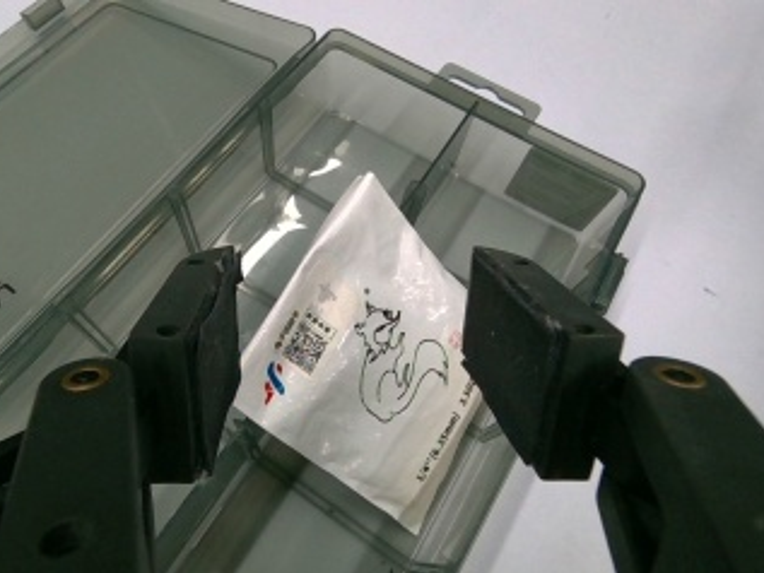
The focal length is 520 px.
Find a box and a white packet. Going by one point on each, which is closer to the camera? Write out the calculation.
Box: at (153, 131), depth: about 22.5 cm
White packet: at (357, 391), depth: about 15.3 cm
Comparison: 15.3 < 22.5
Answer: white packet
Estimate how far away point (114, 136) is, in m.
0.223
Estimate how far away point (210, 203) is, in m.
0.197
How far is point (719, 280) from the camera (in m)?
0.210
